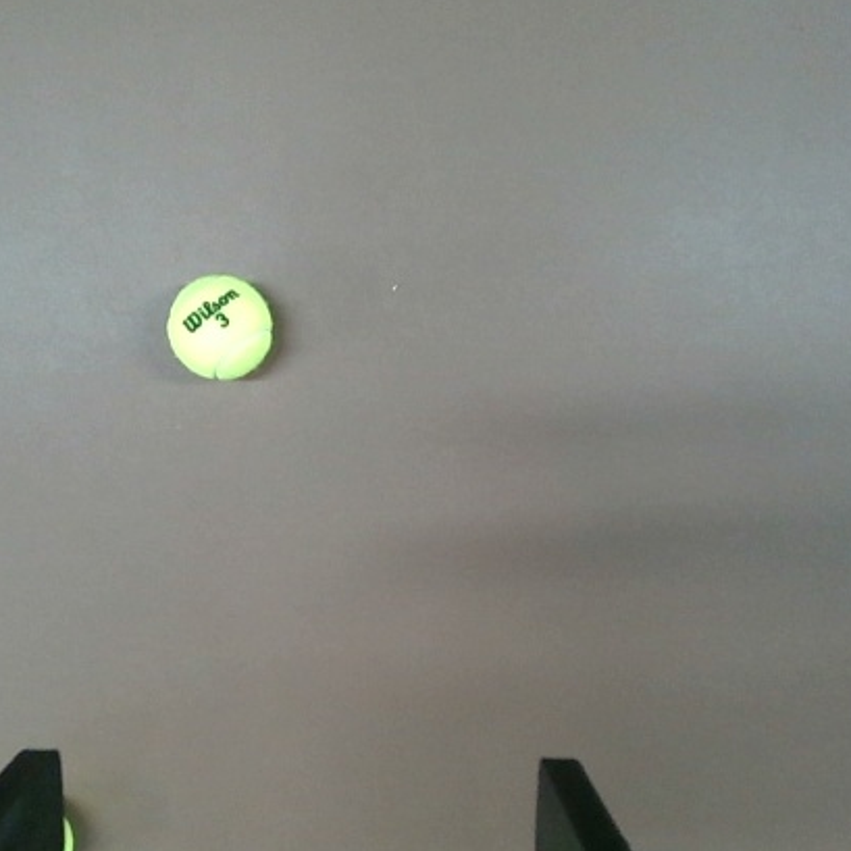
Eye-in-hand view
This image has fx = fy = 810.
<question>Which horizontal and vertical shift centers the end effector on the ball?</question>
<answer>Left by 2.9 inches, then up by 5.5 inches</answer>
<question>In the direction the gripper is pointing, how far off is the ball?</question>
<answer>14.2 inches</answer>
